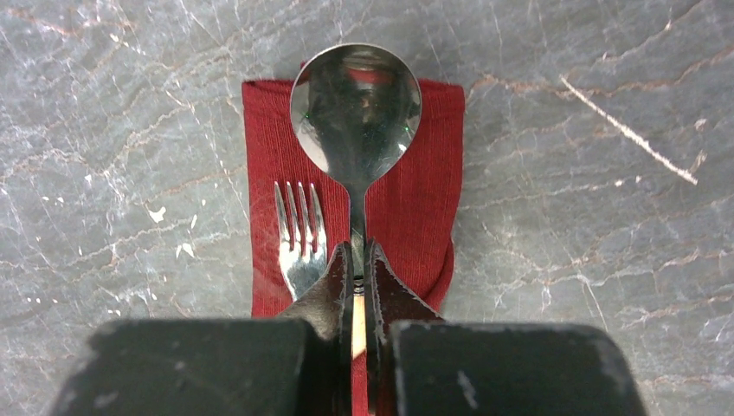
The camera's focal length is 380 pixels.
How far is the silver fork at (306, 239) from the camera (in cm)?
19.0
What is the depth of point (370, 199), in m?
0.159
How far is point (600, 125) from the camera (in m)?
0.152
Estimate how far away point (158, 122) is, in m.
0.192
